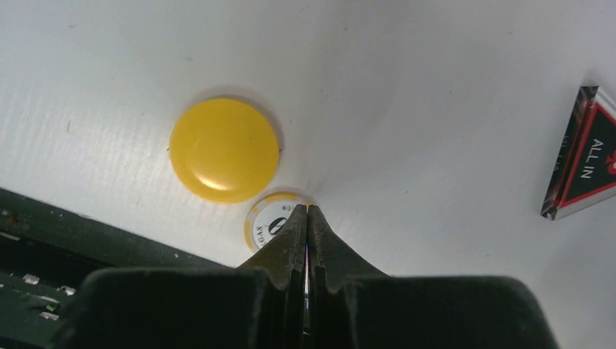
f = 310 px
The true width of the yellow button is 49 mm.
For the yellow button versus the black rail, the deeper object is the black rail.
The depth at the yellow-white chip is 161 mm.
The estimated depth of the red-black triangle token from the camera is 160 mm.
